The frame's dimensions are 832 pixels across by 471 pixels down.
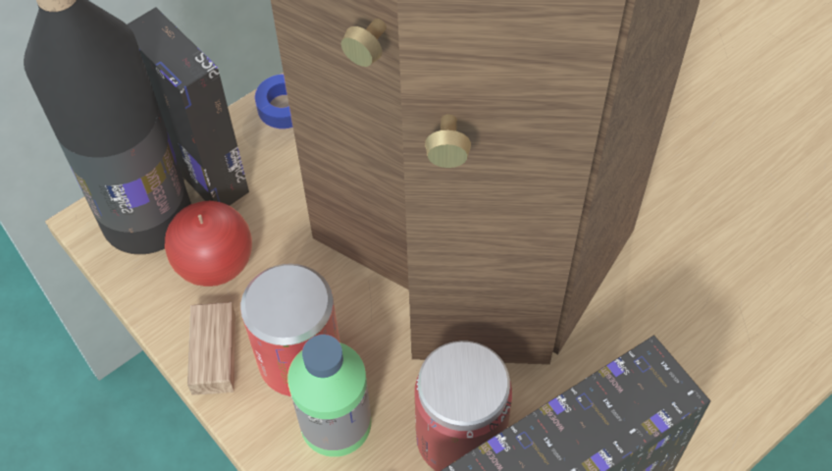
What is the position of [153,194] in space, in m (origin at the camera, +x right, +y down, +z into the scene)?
(-0.231, -0.036, 0.972)

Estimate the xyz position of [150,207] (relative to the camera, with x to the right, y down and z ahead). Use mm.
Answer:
(-236, -25, 982)

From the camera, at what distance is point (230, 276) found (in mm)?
986

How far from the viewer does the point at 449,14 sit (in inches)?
23.69

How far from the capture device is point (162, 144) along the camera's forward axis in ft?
3.11

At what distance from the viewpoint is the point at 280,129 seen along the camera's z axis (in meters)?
1.11

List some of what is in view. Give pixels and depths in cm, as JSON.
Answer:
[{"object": "can", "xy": [286, 318], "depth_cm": 87.5}, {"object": "block", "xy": [211, 348], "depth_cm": 95.7}]

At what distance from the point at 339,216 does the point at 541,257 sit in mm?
226

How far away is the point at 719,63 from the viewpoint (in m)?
1.15

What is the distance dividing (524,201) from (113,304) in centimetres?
44.3

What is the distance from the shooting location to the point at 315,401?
0.84m

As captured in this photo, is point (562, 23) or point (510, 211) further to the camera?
point (510, 211)

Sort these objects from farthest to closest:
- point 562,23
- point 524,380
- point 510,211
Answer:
point 524,380
point 510,211
point 562,23

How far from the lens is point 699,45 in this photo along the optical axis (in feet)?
3.82

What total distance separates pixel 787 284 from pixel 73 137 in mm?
639

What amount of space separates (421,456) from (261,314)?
0.18 meters

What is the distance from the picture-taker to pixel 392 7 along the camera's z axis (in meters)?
0.70

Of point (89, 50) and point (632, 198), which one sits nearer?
point (89, 50)
